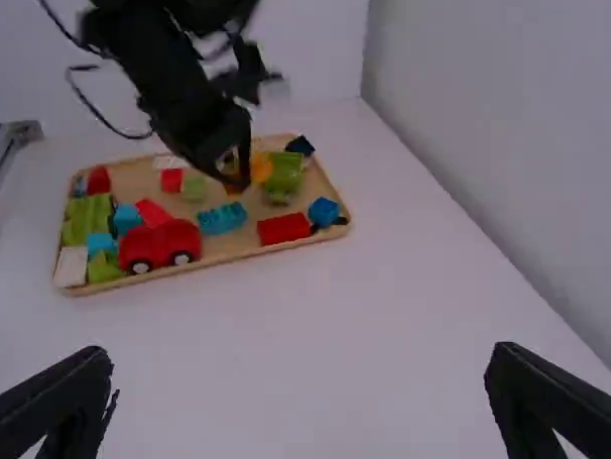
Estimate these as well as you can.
(1) Please report the left/right offset of the blue brick seen at <323, 212> from the gripper.
Solution: Probably 0.029 m right.
(2) How much more forward travel do the fingers need to be level with the red car?
Solution: Approx. 0.336 m.
(3) Would the gripper have to move left or right to meet the red car?
Solution: Pretty sure it's left.
(4) Give the straight-line distance between the wooden tray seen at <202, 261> and the tool tip.
Solution: 0.399 m, roughly.
(5) By how much should the gripper move forward to bring its tips level with the blue brick seen at <323, 212>?
Solution: Approximately 0.403 m.
(6) How far must the end effector move forward until its tips are level with the red brick seen at <282, 229>?
Solution: 0.381 m from the fingertips.
